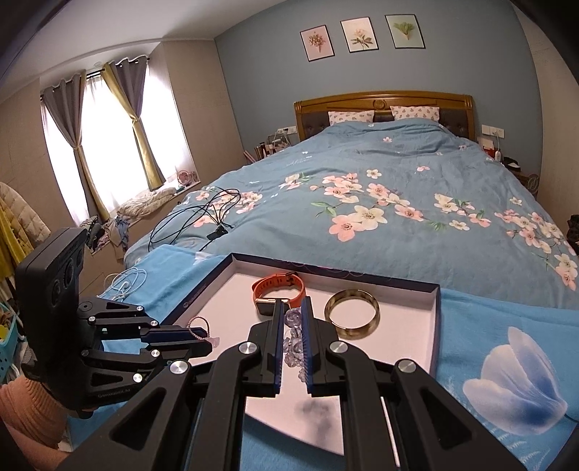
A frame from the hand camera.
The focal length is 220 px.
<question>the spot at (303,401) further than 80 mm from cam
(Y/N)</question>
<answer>Y</answer>
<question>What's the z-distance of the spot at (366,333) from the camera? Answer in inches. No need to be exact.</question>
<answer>It's about 8 in away.</answer>
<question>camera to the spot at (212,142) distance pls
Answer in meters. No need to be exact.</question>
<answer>Maybe 2.34 m.</answer>
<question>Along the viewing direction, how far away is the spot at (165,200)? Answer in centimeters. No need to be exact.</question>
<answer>About 199 cm.</answer>
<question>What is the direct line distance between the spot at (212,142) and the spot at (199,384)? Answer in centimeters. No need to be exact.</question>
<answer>They're about 280 cm apart.</answer>
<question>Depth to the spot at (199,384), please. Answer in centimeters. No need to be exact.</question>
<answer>It's about 6 cm away.</answer>
